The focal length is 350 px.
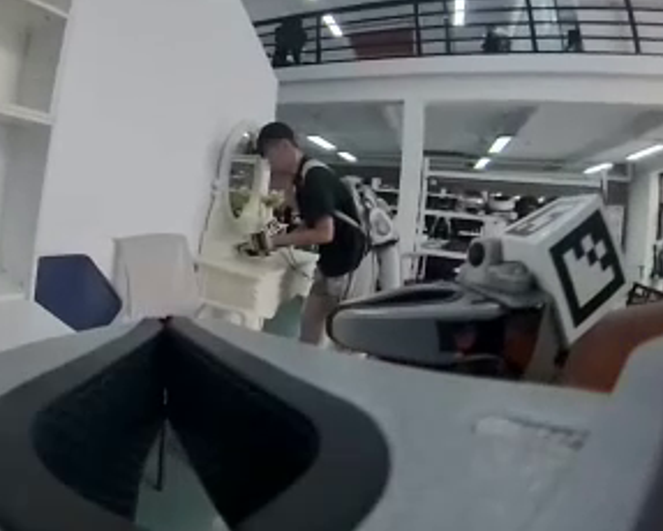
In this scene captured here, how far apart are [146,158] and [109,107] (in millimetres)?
311

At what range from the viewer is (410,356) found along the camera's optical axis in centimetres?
23.7

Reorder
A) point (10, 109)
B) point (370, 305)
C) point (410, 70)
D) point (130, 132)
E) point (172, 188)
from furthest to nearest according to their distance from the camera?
point (410, 70)
point (172, 188)
point (130, 132)
point (10, 109)
point (370, 305)

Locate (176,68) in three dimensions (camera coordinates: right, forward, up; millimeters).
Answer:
(-679, 1361, 926)

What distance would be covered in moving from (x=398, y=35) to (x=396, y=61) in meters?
0.479

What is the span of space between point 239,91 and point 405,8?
3443mm

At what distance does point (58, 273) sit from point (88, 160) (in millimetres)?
443

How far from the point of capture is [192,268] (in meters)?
1.718

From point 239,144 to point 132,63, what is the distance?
3.234 ft

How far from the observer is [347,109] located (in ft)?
16.032

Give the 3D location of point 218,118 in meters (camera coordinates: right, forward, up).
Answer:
(-0.602, 1.805, 0.821)

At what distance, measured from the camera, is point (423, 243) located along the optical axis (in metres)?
4.520

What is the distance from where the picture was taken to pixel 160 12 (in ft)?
3.799

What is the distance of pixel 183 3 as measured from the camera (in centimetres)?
129.0

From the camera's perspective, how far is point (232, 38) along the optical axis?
177.4 centimetres

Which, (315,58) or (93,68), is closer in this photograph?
(93,68)

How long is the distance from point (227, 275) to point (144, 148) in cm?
76.4

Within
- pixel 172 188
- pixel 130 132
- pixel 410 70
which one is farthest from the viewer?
pixel 410 70

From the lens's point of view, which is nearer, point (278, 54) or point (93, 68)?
point (93, 68)

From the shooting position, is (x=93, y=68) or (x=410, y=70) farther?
(x=410, y=70)

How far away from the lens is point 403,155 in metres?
4.140

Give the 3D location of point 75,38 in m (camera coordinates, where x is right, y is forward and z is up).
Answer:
(-0.829, 0.788, 0.761)

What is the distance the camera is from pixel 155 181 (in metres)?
1.419
